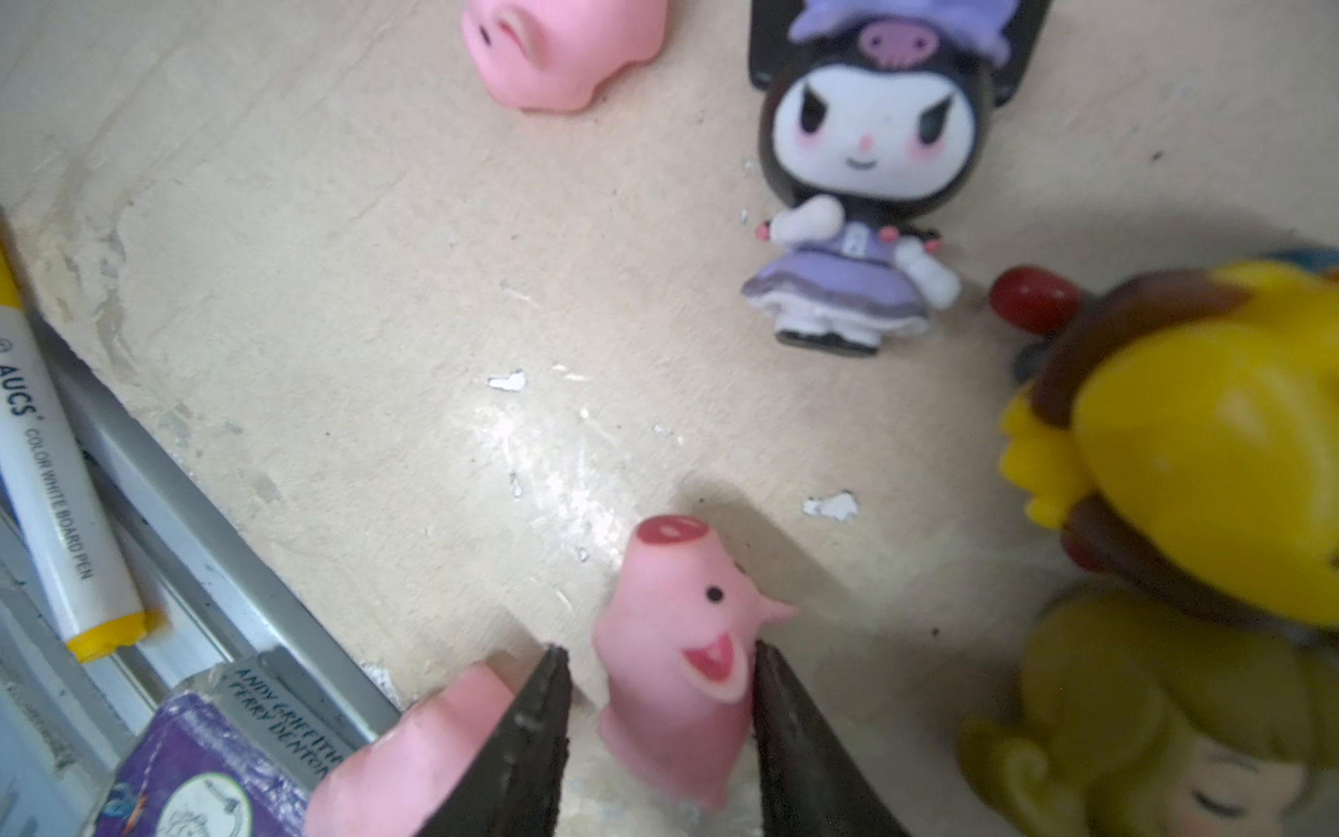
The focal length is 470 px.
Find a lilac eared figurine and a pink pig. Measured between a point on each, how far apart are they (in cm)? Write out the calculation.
Lilac eared figurine: at (876, 109), depth ~ 7.0 cm
Pink pig: at (676, 632), depth ~ 8.3 cm
Gap across the image ~ 8.4 cm
Depth gap = 8.3 - 7.0 = 1.3 cm
Straight-line distance = sqrt(gap across the image**2 + depth gap**2) = sqrt(8.4**2 + 1.3**2) = 8.5 cm
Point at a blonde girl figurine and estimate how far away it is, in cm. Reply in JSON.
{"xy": [1178, 730], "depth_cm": 6.3}
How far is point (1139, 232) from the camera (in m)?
0.091
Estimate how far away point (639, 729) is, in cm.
8.5
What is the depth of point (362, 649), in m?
0.125
